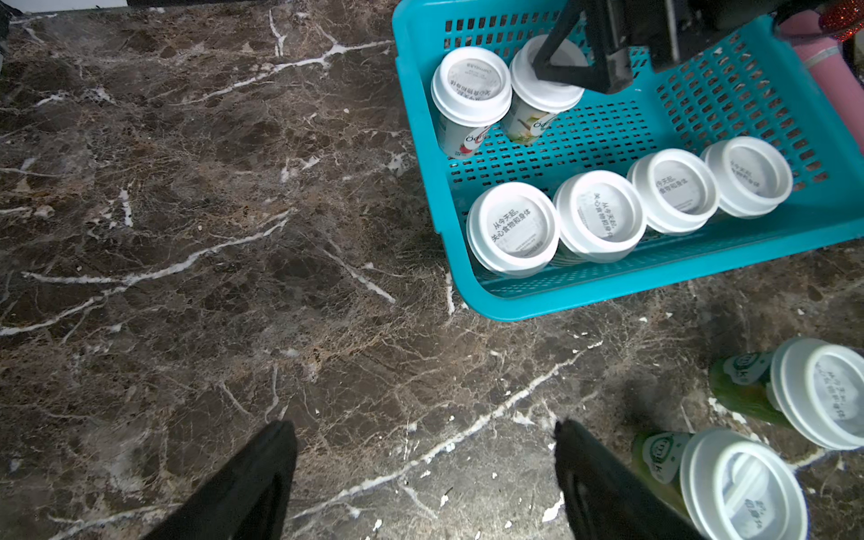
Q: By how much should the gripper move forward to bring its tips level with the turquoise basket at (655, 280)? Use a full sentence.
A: In the gripper's forward direction, the gap from the tips to the turquoise basket at (655, 280) measures 109 millimeters.
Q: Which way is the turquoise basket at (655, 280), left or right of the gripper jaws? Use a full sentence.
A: In the photo, the turquoise basket at (655, 280) is found to the right of the gripper.
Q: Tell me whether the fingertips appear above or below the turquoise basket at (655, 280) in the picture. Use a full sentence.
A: In the picture, the fingertips are below the turquoise basket at (655, 280).
